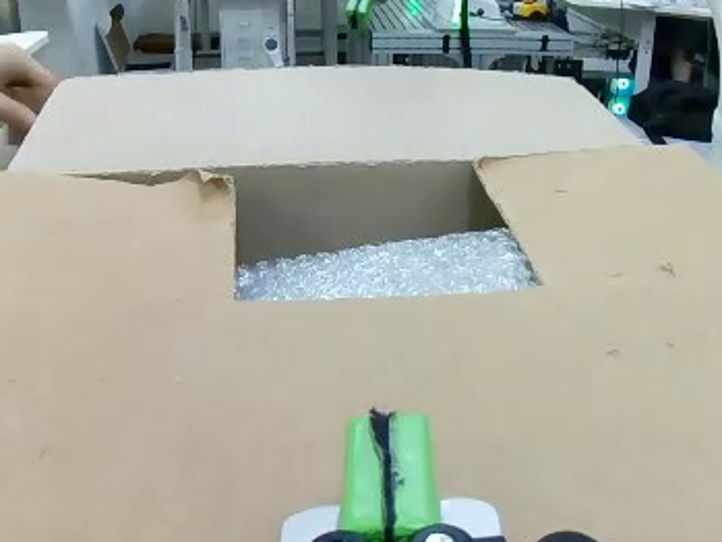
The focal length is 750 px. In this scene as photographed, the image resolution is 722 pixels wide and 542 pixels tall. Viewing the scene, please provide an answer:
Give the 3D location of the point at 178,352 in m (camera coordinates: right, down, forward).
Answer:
(-0.052, 0.024, 0.209)

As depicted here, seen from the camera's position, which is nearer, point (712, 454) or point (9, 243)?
point (712, 454)

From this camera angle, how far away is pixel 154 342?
21.2 cm

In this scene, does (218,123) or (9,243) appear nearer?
(9,243)

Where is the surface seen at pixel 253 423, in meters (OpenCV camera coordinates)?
(-0.027, 0.038, 0.184)

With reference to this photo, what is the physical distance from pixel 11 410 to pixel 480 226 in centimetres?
25.5

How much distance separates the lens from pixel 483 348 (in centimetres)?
21.4

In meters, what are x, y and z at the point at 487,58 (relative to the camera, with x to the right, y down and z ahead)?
(0.367, -0.610, 2.084)

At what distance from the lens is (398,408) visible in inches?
7.49

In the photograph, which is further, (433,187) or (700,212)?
(433,187)

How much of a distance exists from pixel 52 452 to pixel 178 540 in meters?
0.044

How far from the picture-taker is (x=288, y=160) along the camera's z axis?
352mm

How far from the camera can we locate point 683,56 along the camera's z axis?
2302mm

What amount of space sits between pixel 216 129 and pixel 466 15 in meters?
1.781

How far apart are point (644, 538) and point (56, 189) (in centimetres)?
27.3

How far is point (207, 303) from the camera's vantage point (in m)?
0.229

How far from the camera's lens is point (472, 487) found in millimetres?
167

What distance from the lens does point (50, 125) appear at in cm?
37.9

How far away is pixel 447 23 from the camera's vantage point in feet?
7.074

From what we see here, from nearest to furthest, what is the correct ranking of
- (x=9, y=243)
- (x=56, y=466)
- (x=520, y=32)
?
(x=56, y=466) → (x=9, y=243) → (x=520, y=32)

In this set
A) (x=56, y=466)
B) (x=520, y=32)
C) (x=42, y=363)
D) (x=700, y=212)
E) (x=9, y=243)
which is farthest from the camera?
(x=520, y=32)

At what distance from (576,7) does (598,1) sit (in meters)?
0.088

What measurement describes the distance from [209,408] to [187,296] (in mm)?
60
